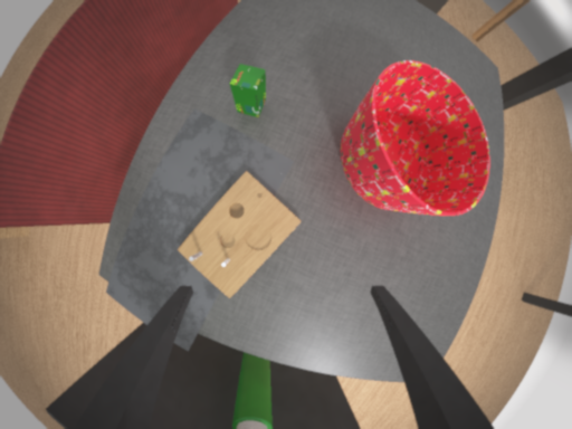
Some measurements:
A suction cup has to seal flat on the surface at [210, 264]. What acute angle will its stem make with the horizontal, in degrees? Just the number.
90
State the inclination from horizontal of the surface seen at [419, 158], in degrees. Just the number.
0
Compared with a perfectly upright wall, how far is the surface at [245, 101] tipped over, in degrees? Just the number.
0
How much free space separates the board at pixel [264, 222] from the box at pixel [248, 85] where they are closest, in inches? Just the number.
4
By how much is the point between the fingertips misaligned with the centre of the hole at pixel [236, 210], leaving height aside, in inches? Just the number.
3
